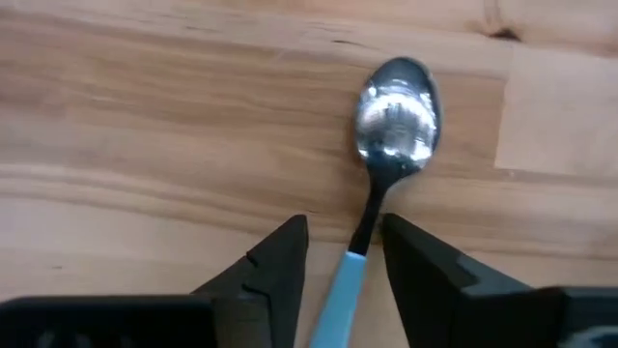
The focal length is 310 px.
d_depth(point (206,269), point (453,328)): 38mm
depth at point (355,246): 99mm
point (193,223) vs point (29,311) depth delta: 63mm
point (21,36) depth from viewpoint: 89mm
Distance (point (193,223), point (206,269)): 15mm
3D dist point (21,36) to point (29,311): 94mm
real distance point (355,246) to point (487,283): 44mm
